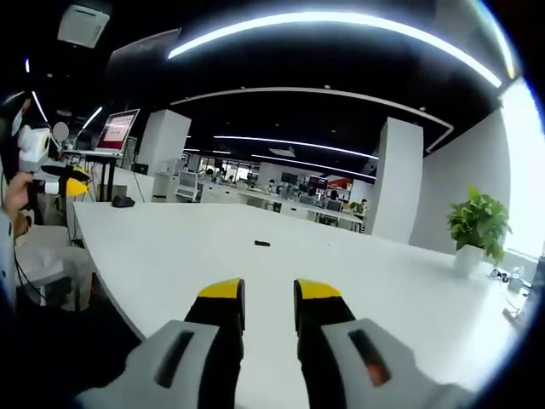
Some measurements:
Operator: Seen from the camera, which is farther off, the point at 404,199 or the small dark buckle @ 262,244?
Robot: the point at 404,199
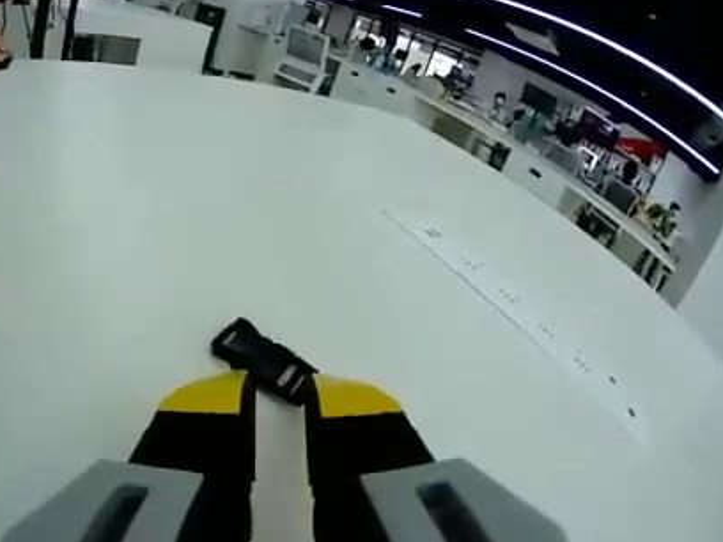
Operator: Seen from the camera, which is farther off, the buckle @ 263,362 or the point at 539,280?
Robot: the point at 539,280
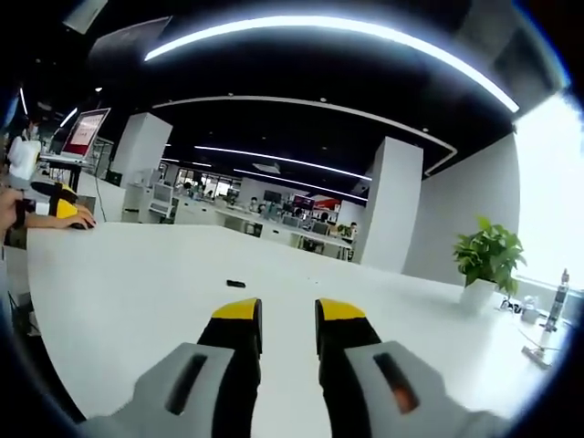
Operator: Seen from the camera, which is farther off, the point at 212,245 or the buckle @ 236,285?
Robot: the point at 212,245
